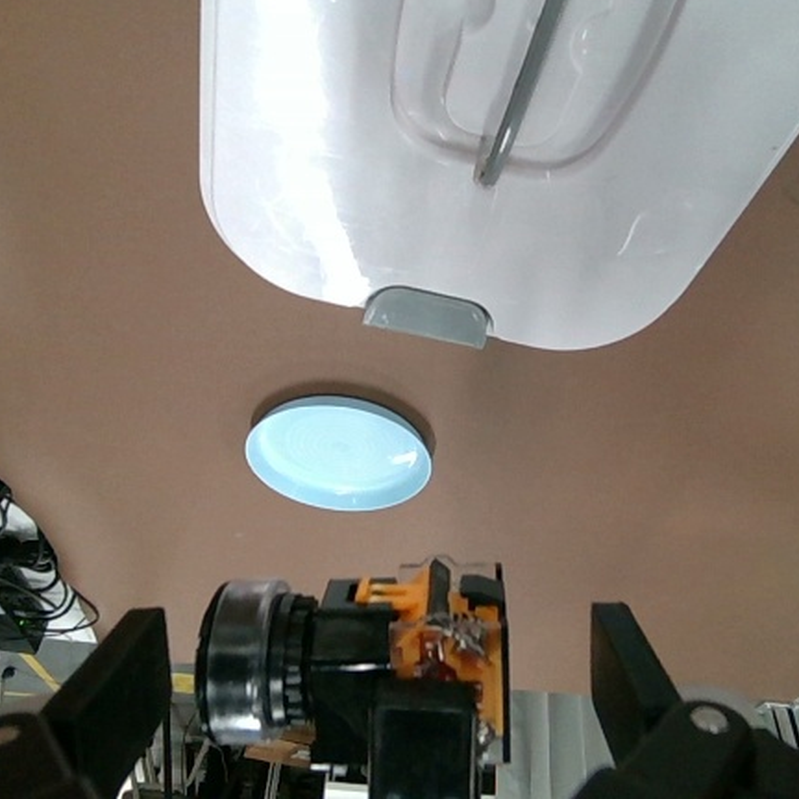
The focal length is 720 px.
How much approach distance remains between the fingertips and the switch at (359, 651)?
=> Approx. 1.4 in.
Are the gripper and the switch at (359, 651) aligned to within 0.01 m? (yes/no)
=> no
